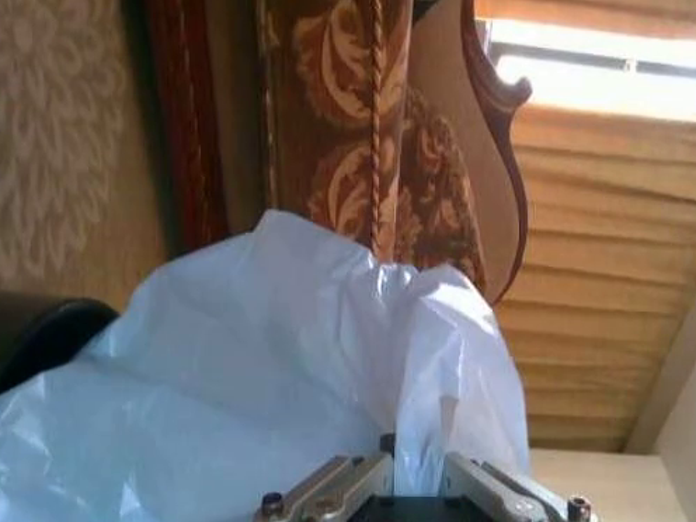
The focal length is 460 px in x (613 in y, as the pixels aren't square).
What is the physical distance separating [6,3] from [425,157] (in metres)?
1.032

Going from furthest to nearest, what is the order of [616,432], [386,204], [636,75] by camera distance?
[616,432] → [636,75] → [386,204]

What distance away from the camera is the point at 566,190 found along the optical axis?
2.343 m

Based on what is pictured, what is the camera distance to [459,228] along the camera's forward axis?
60.78 inches

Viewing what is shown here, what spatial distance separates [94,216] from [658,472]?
309.0cm

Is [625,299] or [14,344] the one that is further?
[625,299]

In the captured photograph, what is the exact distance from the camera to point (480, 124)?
5.477 feet

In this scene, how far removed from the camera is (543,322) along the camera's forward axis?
107.01 inches

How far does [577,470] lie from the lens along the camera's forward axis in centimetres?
257.1

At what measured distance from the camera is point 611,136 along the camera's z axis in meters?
2.204

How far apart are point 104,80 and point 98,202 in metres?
0.139

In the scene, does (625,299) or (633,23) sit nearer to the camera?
(633,23)

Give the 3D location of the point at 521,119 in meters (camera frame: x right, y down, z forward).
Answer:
(0.853, -0.517, 2.206)

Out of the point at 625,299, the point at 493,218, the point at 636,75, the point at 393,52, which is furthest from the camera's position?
the point at 625,299

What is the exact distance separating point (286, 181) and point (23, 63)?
0.333 m

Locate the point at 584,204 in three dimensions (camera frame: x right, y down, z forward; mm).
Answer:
(1273, -230, 2369)

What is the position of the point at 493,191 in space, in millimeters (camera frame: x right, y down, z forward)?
(574, -204, 1770)

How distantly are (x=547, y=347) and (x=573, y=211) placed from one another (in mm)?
739

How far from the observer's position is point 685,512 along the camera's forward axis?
238.3cm

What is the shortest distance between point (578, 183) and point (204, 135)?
211.8 centimetres

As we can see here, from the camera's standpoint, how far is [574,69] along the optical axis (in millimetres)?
2169

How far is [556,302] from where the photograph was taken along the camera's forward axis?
2.649 metres

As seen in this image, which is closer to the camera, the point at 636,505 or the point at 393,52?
the point at 393,52
